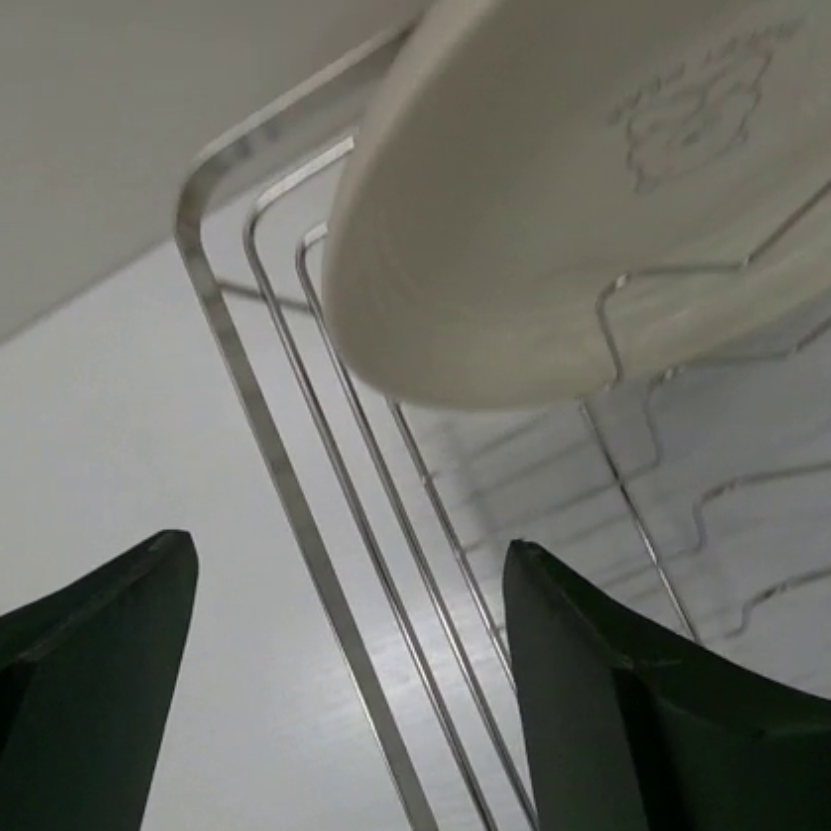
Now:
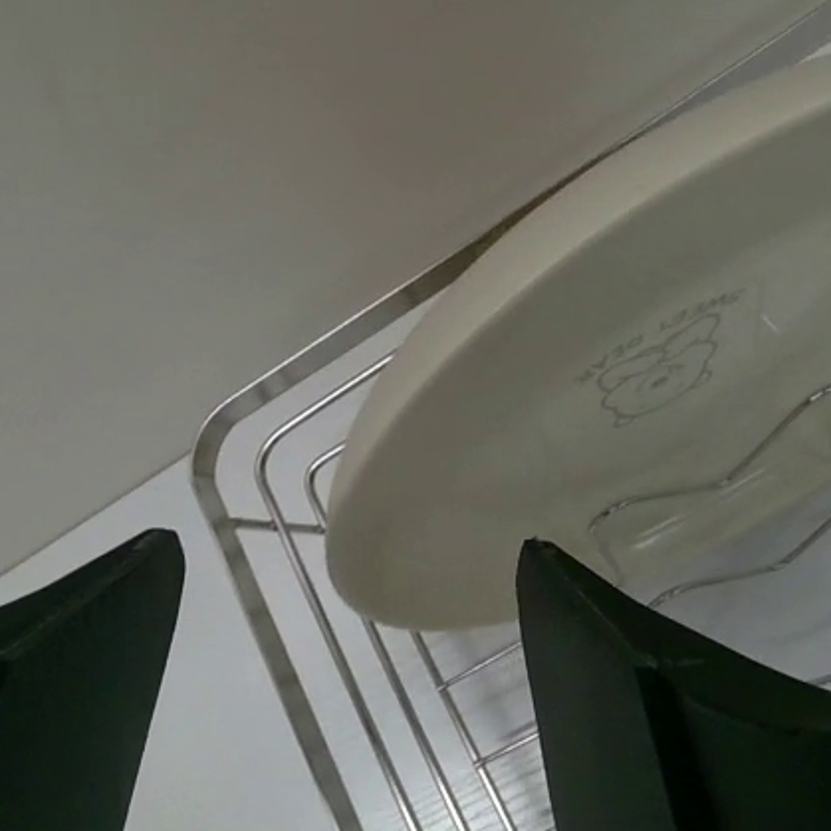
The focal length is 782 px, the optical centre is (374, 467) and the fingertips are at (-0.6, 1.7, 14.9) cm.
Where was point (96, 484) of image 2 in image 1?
[78, 260]
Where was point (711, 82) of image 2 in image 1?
out of view
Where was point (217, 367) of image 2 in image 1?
[193, 126]
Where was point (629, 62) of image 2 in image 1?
out of view
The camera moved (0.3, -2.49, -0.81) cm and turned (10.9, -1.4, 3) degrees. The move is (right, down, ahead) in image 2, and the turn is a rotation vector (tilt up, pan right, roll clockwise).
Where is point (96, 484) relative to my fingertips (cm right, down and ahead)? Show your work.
Same point in image 1: (78, 260)
Lens distortion: small
Corrected for the turn = (78, 260) rotated by (-10.9, 1.4, -3) degrees = (102, 429)
Shift in y = 429 − 484 = -55 px
Pixels from centre = 429 − 467 = -38 px
Depth = (focal length × move down − pixels from centre × move ahead) / shift = (782 × (-2.49) − (-38) × (-0.81)) / (-55) = (-1947.18 − 30.78) / (-55) = -1977.96 / (-55) = 36.0 cm
Right of the camera = (x − centre x) × depth / focal length = (96 − 374) × 36.0 / 782 = -12.8 cm
Down from the camera = (y − centre y) × depth / focal length = (484 − 467) × 36.0 / 782 = 0.8 cm
Offset = (right, down, depth) − fingertips = (-12.8, 0.8, 36.0) − (-0.6, 1.7, 14.9) = (-12.2, -0.9, 21.1) cm
Would the fingertips close on that exact spot? no
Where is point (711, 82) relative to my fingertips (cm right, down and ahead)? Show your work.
Same point in image 1: out of view, so can't triangulate
Estimated depth ≈ 29.4 cm
Right of the camera ≈ 12.8 cm
Down from the camera ≈ -14.7 cm
Offset = (right, down, depth) − fingertips = (12.8, -14.7, 29.4) − (-0.6, 1.7, 14.9) = (13.4, -16.4, 14.5) cm
Would the fingertips close on that exact spot? no
